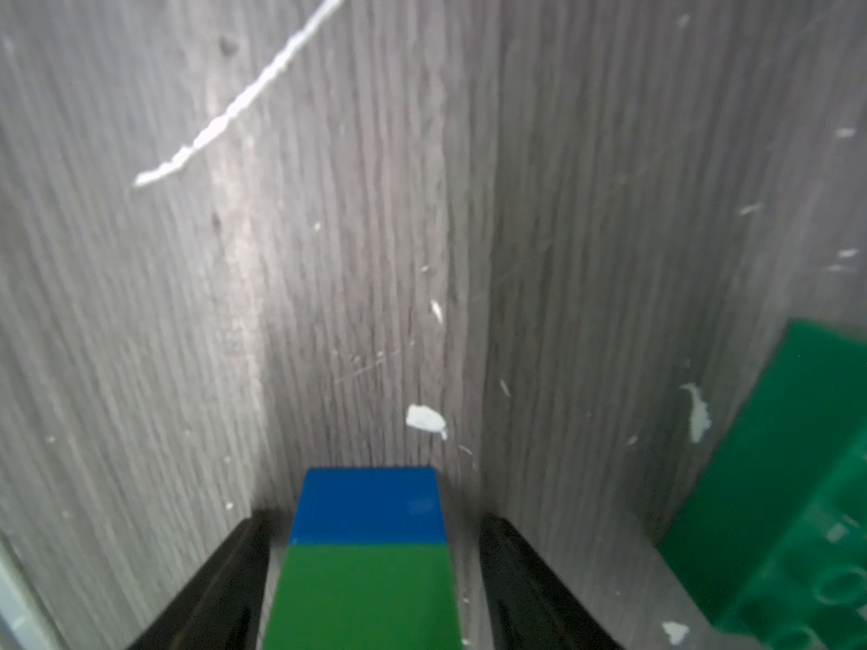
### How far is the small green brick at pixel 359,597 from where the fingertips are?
About 3.6cm.

